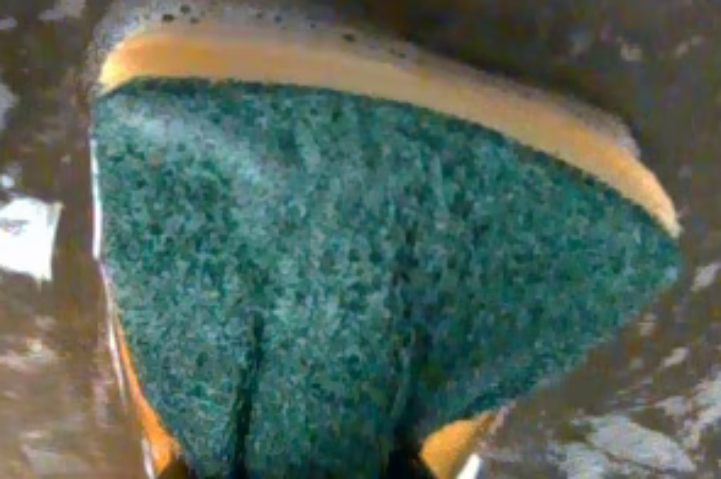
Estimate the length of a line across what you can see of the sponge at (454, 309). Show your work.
Real span: about 5.3 cm
Endpoints: (116, 309), (639, 309)
Span in the image = 639 - 116 = 523 px
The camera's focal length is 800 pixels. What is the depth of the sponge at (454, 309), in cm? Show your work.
Distance = focal length * real span / span in the image = 800 * 5.3 / 523 = 8.1 cm
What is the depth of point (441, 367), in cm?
7.9
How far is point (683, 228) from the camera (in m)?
0.090
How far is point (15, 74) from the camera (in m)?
0.089
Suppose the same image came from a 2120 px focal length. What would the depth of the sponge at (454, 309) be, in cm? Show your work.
Distance = focal length * real span / span in the image = 2120 * 5.3 / 523 = 21.5 cm
